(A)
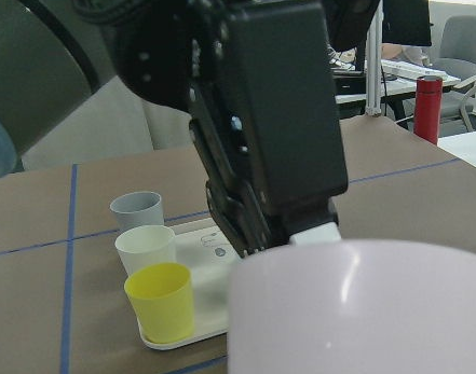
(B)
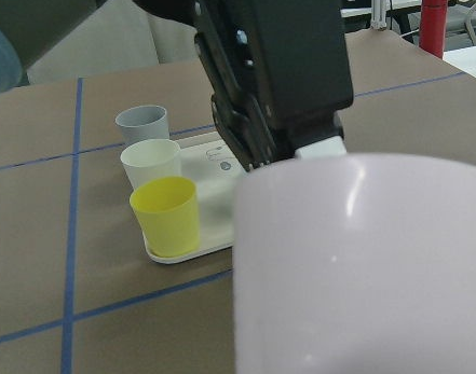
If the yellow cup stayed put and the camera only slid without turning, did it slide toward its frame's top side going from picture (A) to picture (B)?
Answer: No.
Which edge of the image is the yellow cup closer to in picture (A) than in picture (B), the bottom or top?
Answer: Bottom.
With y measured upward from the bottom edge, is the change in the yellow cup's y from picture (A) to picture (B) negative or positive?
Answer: Positive.
